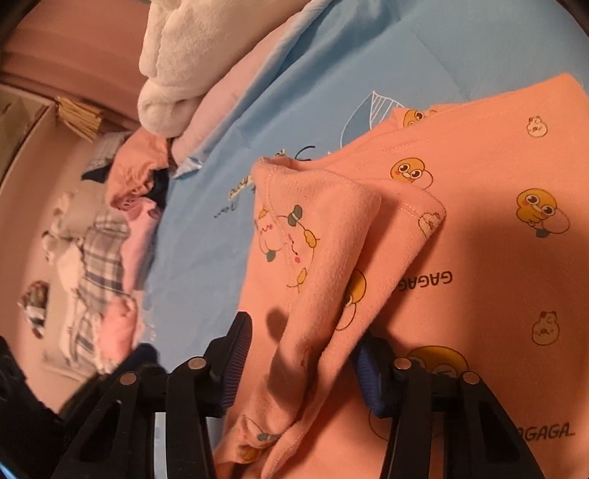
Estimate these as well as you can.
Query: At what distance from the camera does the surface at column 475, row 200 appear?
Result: 8 cm
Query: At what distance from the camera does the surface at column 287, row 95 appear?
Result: 24 cm
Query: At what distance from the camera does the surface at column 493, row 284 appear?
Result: 7 cm
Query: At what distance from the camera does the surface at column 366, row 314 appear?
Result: 9 cm
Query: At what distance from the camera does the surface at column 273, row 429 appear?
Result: 9 cm
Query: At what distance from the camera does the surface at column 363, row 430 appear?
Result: 8 cm
